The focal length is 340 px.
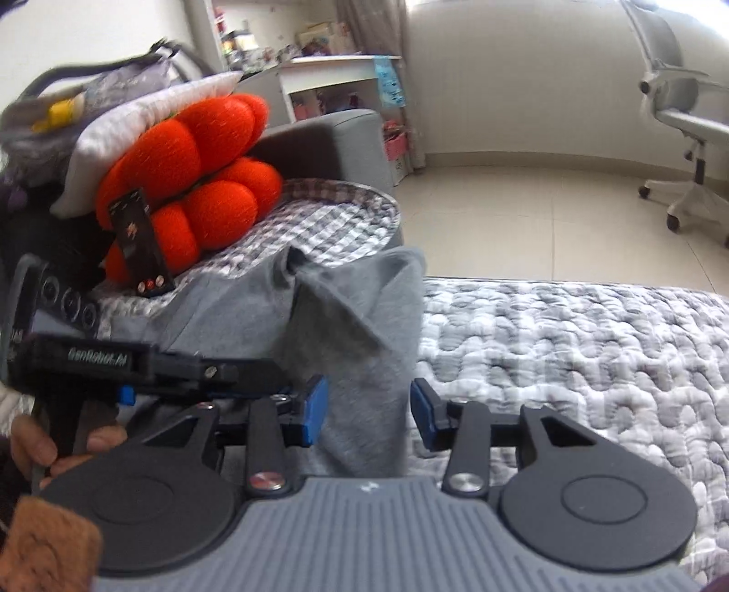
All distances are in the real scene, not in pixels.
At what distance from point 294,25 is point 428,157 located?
115.9 centimetres

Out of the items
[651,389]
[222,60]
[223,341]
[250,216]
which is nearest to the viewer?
[651,389]

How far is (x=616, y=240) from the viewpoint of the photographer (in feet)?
3.142

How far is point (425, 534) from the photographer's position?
0.044 metres

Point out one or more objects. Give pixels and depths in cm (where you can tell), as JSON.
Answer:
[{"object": "white office chair", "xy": [695, 125]}, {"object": "quilted bed cover", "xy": [570, 355], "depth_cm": 18.0}, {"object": "black box", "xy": [141, 242], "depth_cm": 40.5}]

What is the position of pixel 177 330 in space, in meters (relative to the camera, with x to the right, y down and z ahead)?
(-0.186, 0.028, 0.295)

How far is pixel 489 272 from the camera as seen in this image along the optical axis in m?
0.991

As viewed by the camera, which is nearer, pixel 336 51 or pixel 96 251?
pixel 96 251

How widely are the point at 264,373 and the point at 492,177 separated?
70.66 inches

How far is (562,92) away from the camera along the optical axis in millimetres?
1340

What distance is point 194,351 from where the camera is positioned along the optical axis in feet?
0.877

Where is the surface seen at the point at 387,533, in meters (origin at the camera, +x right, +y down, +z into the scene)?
(0.003, 0.037, 0.045)

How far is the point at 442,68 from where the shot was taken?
156.0 cm

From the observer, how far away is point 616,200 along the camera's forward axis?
3.896 ft

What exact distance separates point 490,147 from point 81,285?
2.001 metres

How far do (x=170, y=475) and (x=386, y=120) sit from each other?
1973 mm

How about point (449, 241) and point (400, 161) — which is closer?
point (449, 241)

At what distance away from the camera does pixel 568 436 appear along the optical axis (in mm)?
68
